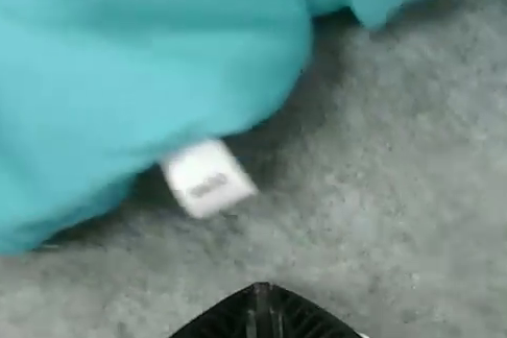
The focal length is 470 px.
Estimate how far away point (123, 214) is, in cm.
12.3
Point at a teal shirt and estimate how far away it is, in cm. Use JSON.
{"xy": [101, 72], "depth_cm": 8.4}
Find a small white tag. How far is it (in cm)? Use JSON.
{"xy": [209, 180], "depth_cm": 9.2}
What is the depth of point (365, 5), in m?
0.113
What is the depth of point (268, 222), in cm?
12.6
